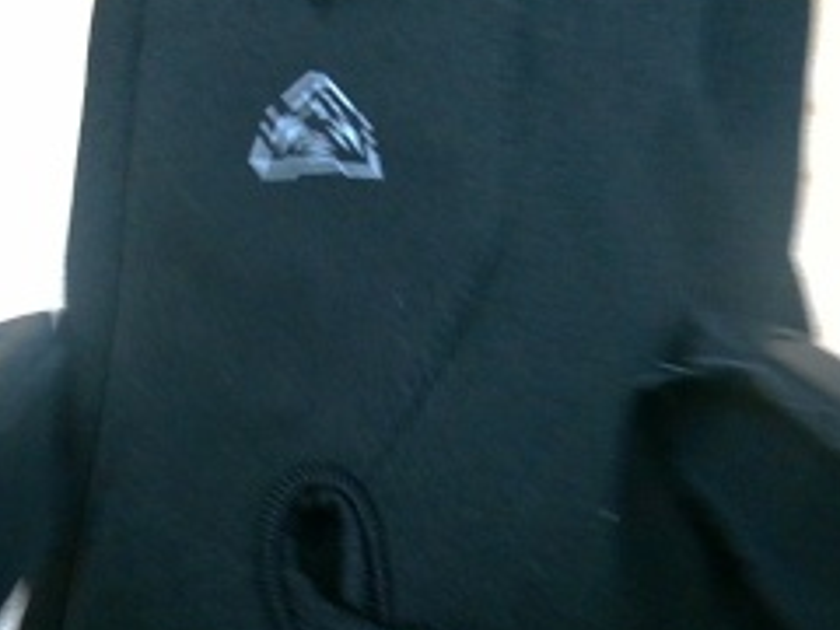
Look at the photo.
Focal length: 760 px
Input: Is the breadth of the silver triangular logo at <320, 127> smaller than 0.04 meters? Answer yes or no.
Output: yes
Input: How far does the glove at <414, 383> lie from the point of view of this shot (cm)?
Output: The glove at <414, 383> sits about 11.9 centimeters away.
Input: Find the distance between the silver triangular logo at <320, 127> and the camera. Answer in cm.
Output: The depth is 12.7 centimeters.
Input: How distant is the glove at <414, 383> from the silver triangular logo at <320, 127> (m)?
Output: Somewhere around 0.046 meters.
